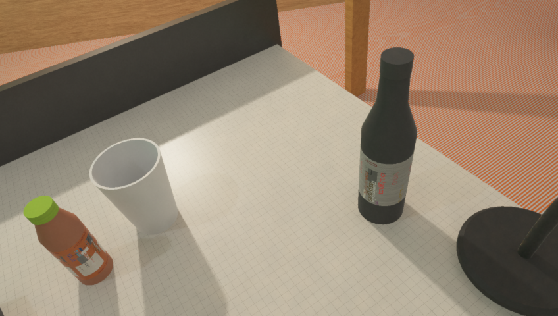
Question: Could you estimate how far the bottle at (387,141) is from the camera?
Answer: 40.0cm.

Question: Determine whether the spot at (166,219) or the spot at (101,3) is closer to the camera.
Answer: The spot at (166,219).

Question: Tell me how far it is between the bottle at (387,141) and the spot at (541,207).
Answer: 118.6cm.

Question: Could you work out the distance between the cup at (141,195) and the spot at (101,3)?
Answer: 241.4cm.

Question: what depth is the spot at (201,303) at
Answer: 45.3cm.

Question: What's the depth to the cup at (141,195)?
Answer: 46.4cm.

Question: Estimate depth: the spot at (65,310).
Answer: 46.8cm.

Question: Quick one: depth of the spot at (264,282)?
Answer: 46.3cm.

